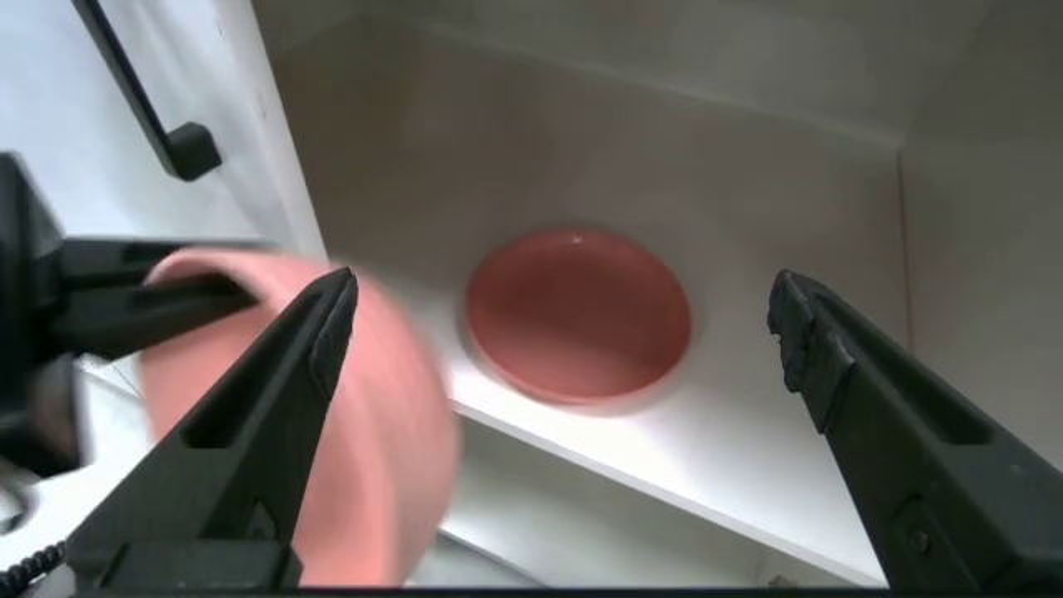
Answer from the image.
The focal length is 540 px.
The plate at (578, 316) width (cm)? 15.7 cm
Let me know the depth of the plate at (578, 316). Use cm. 37.7 cm
